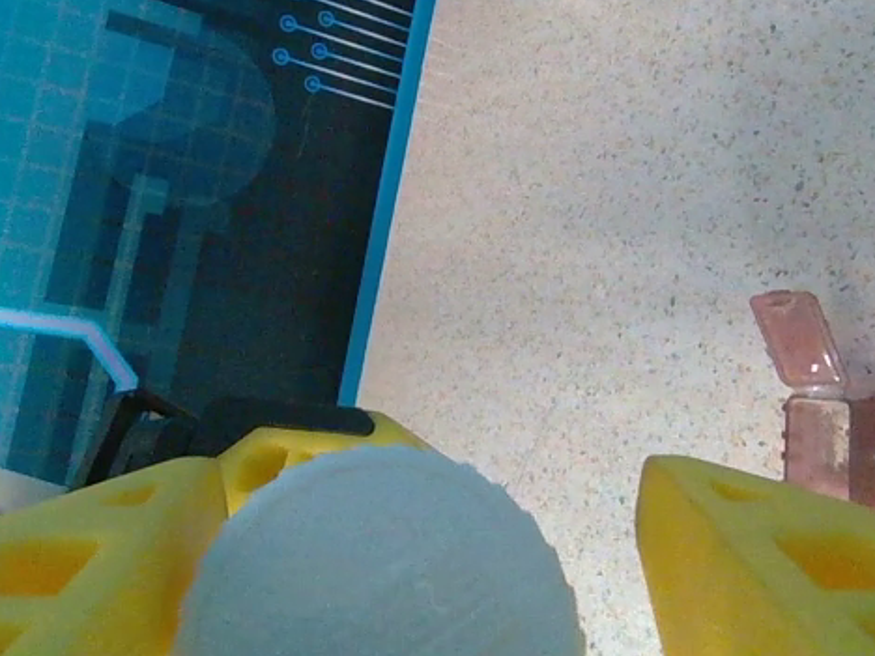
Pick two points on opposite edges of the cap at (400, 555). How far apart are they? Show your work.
Real size ~ 3.9 cm
Endpoints: (204, 555), (556, 555)
Size in the image = 556 - 204 = 352 px
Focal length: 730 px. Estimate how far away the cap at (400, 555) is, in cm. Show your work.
Depth = focal length * real size / size in the image = 730 * 3.9 / 352 = 8.1 cm
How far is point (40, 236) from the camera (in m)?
0.67
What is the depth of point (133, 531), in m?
0.07
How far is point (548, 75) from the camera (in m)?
0.53
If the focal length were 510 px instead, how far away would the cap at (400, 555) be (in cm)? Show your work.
Depth = focal length * real size / size in the image = 510 * 3.9 / 352 = 5.7 cm
